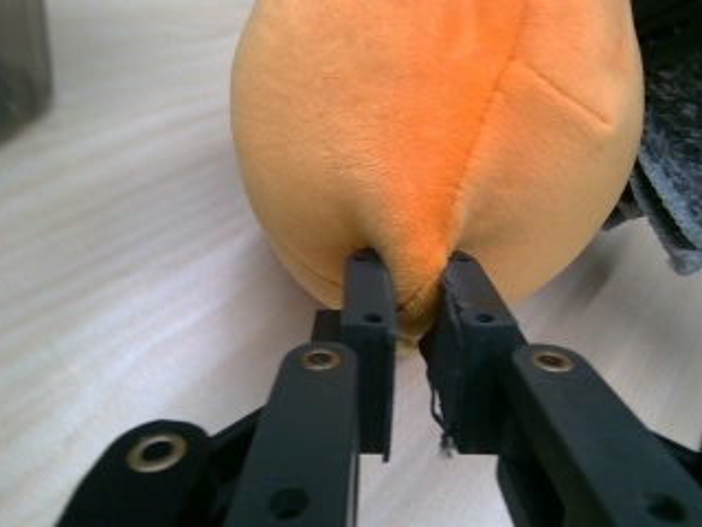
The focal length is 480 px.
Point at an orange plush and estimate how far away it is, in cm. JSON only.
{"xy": [435, 115], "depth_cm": 10.0}
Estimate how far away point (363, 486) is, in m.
0.135
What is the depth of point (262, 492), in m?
0.048
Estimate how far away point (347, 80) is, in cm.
8.6
